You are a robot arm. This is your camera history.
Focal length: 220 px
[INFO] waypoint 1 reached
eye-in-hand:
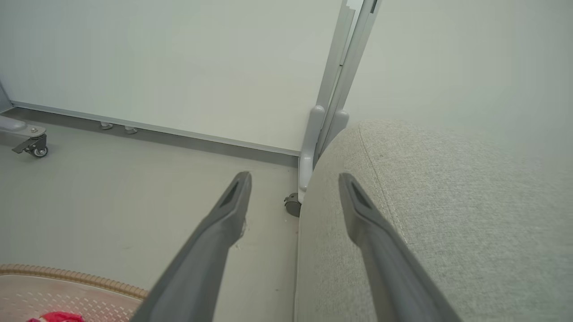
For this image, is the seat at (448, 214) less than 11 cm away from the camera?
no
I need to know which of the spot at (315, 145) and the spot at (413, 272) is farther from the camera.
the spot at (315, 145)
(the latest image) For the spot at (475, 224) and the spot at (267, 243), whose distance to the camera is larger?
the spot at (267, 243)
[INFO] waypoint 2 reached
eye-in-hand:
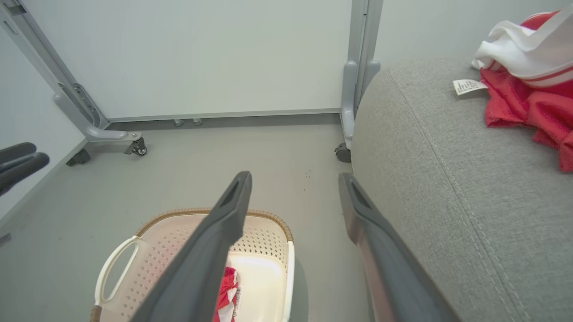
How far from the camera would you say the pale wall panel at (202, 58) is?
69 cm
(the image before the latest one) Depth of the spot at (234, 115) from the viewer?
64 cm
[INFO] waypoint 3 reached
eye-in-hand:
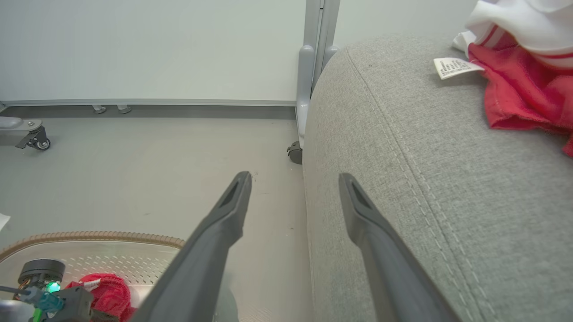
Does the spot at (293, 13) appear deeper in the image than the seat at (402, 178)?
yes
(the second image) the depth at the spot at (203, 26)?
63 cm
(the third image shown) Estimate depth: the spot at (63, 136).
65 cm
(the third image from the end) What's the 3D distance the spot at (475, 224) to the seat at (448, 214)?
2 cm
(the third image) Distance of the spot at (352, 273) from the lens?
15 cm
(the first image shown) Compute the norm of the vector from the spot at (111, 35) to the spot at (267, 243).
64 cm
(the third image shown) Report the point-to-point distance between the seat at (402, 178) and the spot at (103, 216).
59 cm
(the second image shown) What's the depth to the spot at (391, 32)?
60 cm
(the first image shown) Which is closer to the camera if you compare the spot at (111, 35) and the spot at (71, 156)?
the spot at (111, 35)
